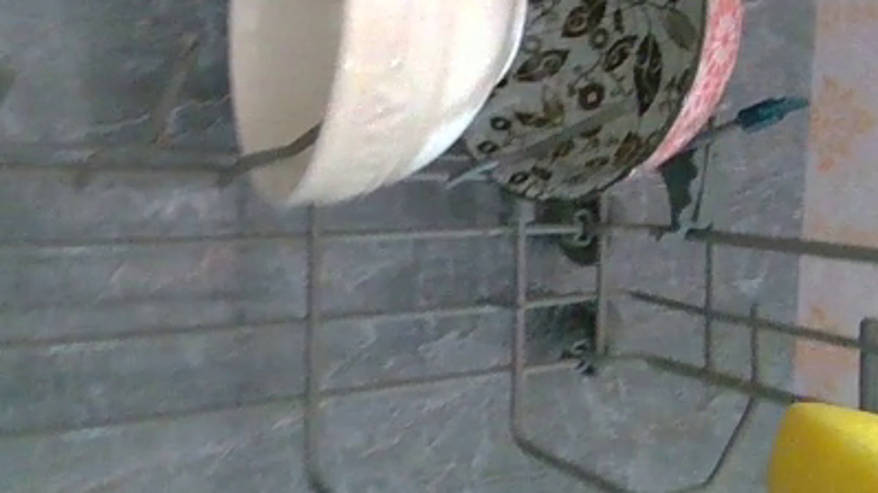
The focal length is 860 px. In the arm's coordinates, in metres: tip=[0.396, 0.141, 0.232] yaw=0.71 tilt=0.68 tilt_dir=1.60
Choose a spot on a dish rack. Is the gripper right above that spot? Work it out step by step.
Dish rack: pixel (306, 331)
Where the gripper would land: (63, 263)
Gap right in the image ≈ 0.090 m
Gap up in the image ≈ -0.030 m
Image right, in the arm's axes = (cos(yaw), sin(yaw)) = (cos(0.71), sin(0.71)) = (0.758, 0.652)
Image up, in the arm's axes = (-sin(yaw), cos(yaw)) = (-0.652, 0.758)
Move = gap right × image right + gap up × image up = 0.090 × (0.758, 0.652) + (-0.030) × (-0.652, 0.758) = (0.088, 0.036) m
Target = tip + move = (0.396, 0.141) + (0.088, 0.036) = (0.484, 0.177) m
Distance to move = √(0.088² + 0.036²) = 0.095 m
Lined up (within 0.02 m)? 0.095 ≥ 0.02, so no
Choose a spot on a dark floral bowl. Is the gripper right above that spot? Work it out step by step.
Dark floral bowl: pixel (617, 20)
Where the gripper would land: (63, 263)
Gap right in the image ≈ 0.182 m
Gap up in the image ≈ 0.085 m
Image right, in the arm's axes = (cos(yaw), sin(yaw)) = (cos(0.71), sin(0.71)) = (0.758, 0.652)
Image up, in the arm's axes = (-sin(yaw), cos(yaw)) = (-0.652, 0.758)
Move = gap right × image right + gap up × image up = 0.182 × (0.758, 0.652) + 0.085 × (-0.652, 0.758) = (0.083, 0.183) m
Target = tip + move = (0.396, 0.141) + (0.083, 0.183) = (0.479, 0.324) m
Distance to move = √(0.083² + 0.183²) = 0.201 m
Lined up (within 0.02 m)? 0.201 ≥ 0.02, so no
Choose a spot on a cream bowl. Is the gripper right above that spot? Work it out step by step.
Cream bowl: pixel (375, 20)
Where the gripper would land: (63, 263)
Gap right in the image ≈ 0.043 m
Gap up in the image ≈ 0.063 m
Image right, in the arm's axes = (cos(yaw), sin(yaw)) = (cos(0.71), sin(0.71)) = (0.758, 0.652)
Image up, in the arm's axes = (-sin(yaw), cos(yaw)) = (-0.652, 0.758)
Move = gap right × image right + gap up × image up = 0.043 × (0.758, 0.652) + 0.063 × (-0.652, 0.758) = (-0.008, 0.076) m
Target = tip + move = (0.396, 0.141) + (-0.008, 0.076) = (0.388, 0.217) m
Distance to move = √((-0.008)² + 0.076²) = 0.076 m
Lined up (within 0.02 m)? 0.076 ≥ 0.02, so no
